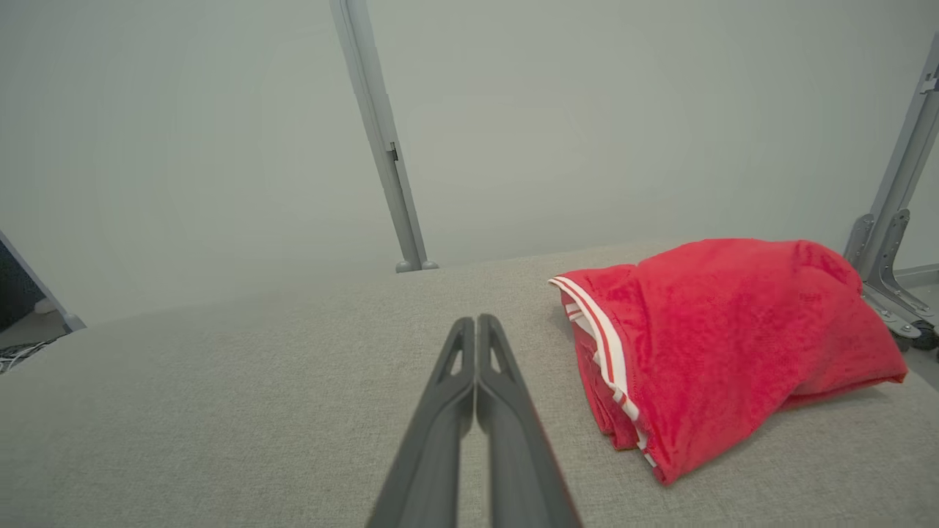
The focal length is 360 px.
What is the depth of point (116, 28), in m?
0.631
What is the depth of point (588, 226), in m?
0.782
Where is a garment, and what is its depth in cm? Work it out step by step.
Location: (728, 331)
Endpoints: (586, 392), (856, 272)
Size in pixels = sqrt((856 - 586)**2 + (392 - 272)**2) = 295 px
Real size ~ 21.7 cm
Depth = focal length * real size / size in pixels = 360 * 21.7 / 295 = 26.5 cm
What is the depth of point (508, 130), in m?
0.691
